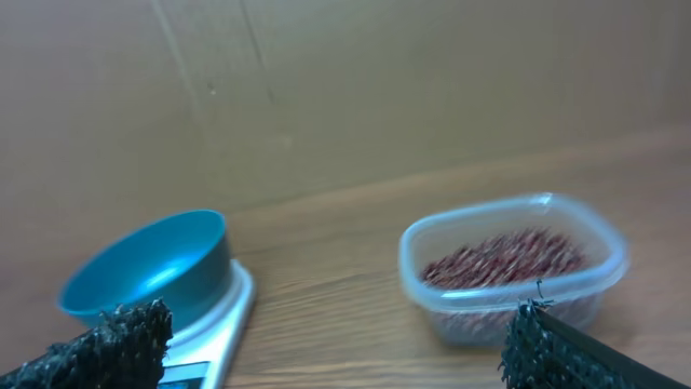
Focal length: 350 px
How far to the side of the end effector does the blue bowl at pixel (166, 263) lie?
[A] right by 223 mm [B] left by 223 mm
Answer:
B
How far to the side of the end effector does the white scale at pixel (205, 341) lie?
[A] left by 134 mm [B] right by 134 mm
Answer:
A
How far forward, along the gripper's axis, is the blue bowl at pixel (166, 263) from the tips of the jaws?
[A] 661 mm [B] 289 mm [C] 437 mm
Answer:
B
Would you say the end effector should go up or down, in its camera view, to point directly at the white scale at pixel (205, 341)?
[A] up [B] down
Answer:
B
how far ahead along the gripper direction is the white scale at pixel (205, 341)
[A] 176 mm [B] 337 mm [C] 92 mm [D] 48 mm
Answer:
A
